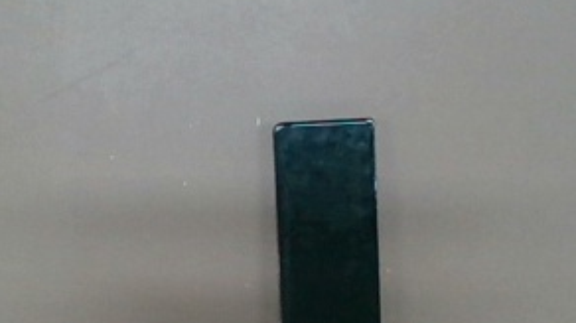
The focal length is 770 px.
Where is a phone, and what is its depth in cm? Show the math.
Location: (328, 225)
Endpoints: (276, 230), (377, 226)
Apparent size = √((377 - 276)² + (230 - 226)²) = 101 px
Actual size ≈ 7.1 cm
Depth = focal length · actual size / apparent size = 770 · 7.1 / 101 = 54.1 cm
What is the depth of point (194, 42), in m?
0.544
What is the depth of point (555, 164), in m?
0.549
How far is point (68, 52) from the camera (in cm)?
54.5
